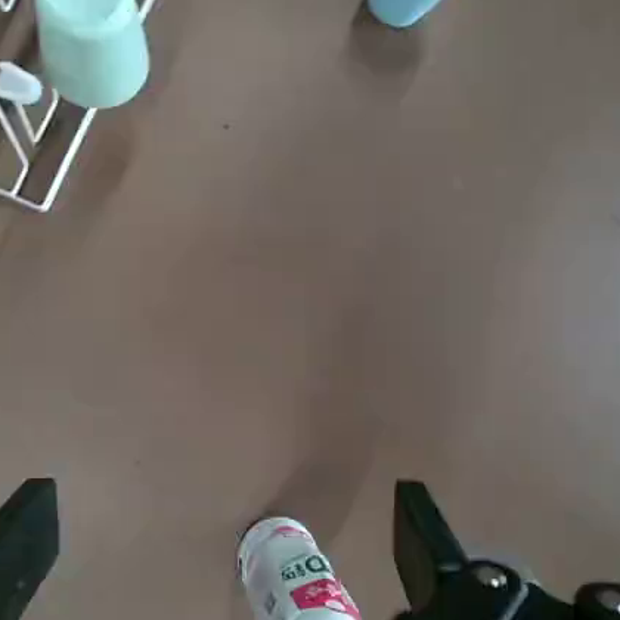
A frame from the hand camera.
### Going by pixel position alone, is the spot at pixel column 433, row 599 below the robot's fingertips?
Yes.

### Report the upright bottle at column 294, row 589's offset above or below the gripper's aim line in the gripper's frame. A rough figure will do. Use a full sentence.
For the arm to point straight at the upright bottle at column 294, row 589, its up/down shift in the end effector's frame is 16 cm down.

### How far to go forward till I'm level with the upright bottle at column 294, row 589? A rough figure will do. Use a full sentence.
In the gripper's forward direction, the gap from the tips to the upright bottle at column 294, row 589 measures 19 cm.

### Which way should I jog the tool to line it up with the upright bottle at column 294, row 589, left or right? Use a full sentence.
Horizontally, the upright bottle at column 294, row 589 is offset from the gripper to the right.

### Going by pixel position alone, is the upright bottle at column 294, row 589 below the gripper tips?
Yes.

